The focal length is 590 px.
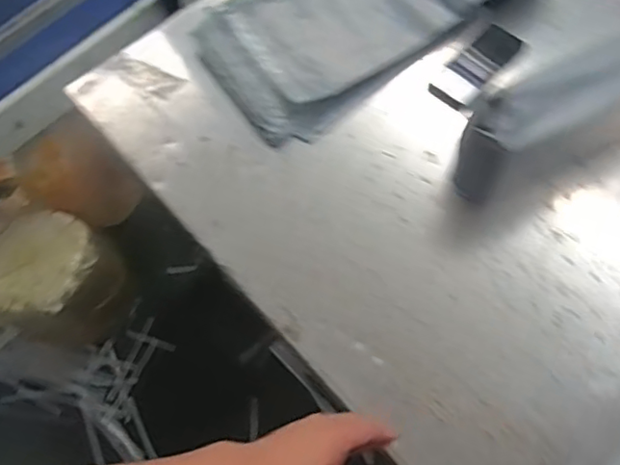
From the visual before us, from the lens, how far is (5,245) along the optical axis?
145.4cm

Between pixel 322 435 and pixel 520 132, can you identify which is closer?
pixel 322 435

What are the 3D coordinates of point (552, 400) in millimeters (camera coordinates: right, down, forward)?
(282, 192, 685)

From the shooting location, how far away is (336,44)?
37.44 inches

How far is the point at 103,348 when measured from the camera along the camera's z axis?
163.3 cm

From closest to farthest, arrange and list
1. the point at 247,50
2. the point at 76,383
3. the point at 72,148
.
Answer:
the point at 247,50 → the point at 72,148 → the point at 76,383

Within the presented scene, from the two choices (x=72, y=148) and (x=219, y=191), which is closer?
(x=219, y=191)

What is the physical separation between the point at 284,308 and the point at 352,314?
87mm

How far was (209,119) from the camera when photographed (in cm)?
89.5

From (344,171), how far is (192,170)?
8.64 inches

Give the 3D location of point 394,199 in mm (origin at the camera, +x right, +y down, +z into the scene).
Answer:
(118, -46, 807)

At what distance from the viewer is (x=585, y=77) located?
68.7cm

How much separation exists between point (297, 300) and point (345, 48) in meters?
0.43

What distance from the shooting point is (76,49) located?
1.26m

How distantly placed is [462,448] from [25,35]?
1131 millimetres

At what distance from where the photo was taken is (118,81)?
0.95 metres

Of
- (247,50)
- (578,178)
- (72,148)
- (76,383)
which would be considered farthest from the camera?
(76,383)

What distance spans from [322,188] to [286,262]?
0.398 ft

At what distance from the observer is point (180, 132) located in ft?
2.94

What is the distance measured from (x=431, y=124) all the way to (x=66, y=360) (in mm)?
1241

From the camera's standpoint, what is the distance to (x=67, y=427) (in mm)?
1606

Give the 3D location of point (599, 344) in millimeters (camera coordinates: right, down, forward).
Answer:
(344, 131, 693)
